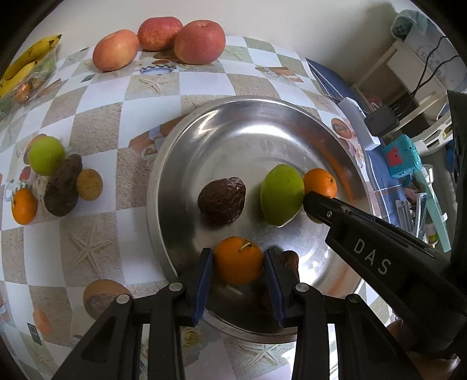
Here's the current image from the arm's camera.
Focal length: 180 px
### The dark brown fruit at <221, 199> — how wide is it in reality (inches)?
1.4

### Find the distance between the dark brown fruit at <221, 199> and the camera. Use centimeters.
12.2

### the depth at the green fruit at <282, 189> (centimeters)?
13.3

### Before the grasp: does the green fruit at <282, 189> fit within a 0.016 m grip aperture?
Nope.

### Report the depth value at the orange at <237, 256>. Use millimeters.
107

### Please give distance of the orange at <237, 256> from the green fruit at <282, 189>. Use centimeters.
6.1

